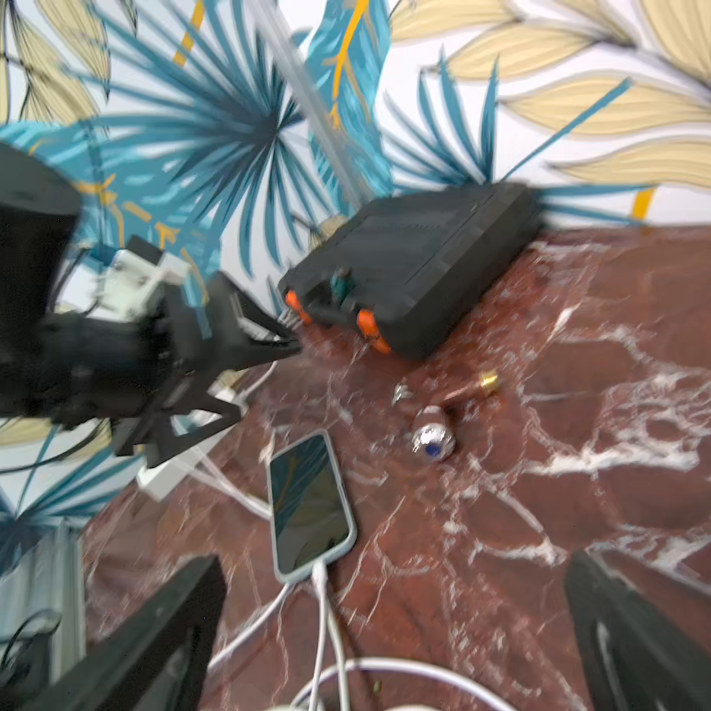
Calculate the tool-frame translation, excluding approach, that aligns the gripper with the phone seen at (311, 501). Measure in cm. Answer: Left 8.4cm / down 21.9cm.
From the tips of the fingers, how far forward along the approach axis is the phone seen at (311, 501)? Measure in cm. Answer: 23.3cm.
